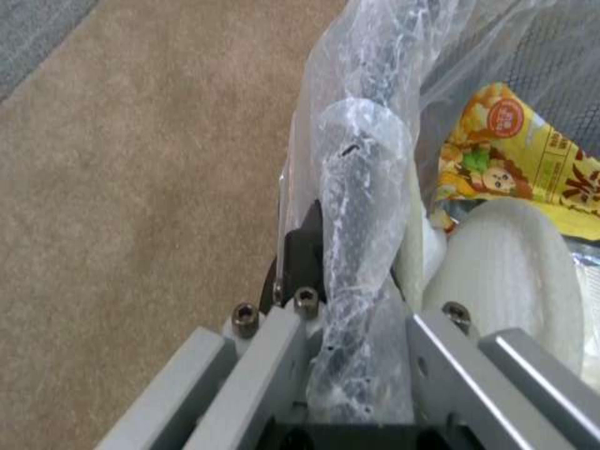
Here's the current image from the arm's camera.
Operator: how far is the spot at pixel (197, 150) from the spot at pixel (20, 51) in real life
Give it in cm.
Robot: Roughly 29.7 centimetres.
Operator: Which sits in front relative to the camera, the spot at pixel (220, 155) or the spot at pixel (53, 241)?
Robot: The spot at pixel (53, 241).
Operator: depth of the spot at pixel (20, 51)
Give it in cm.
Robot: Roughly 45.9 centimetres.
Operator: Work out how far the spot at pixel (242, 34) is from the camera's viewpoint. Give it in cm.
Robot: Roughly 56.1 centimetres.
